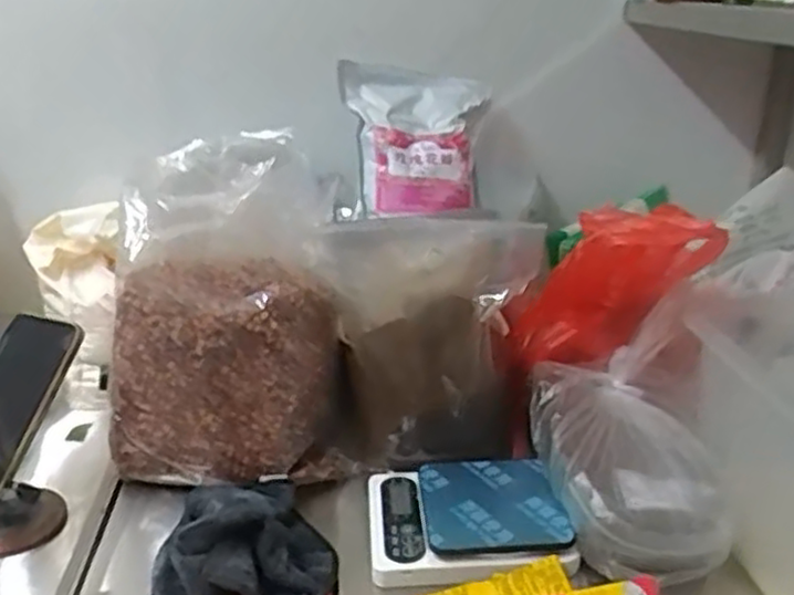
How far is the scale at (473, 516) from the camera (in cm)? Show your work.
Edges: (369, 544), (574, 528)
True size ≈ 18.1 cm
Apparent size = √((574 - 369)² + (544 - 528)²) = 206 px
Focal length ≈ 790 px
Depth = focal length × true size / apparent size = 790 × 18.1 / 206 = 69.4 cm
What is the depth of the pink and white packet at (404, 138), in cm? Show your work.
Edges: (393, 66), (393, 215)
True size ≈ 16.9 cm
Apparent size = 215 - 66 = 149 px
Depth = focal length × true size / apparent size = 790 × 16.9 / 149 = 89.6 cm
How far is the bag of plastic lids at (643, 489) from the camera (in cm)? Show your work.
Edges: (577, 367), (672, 585)
True size ≈ 21.2 cm
Apparent size = √((672 - 577)² + (585 - 367)²) = 238 px
Depth = focal length × true size / apparent size = 790 × 21.2 / 238 = 70.4 cm
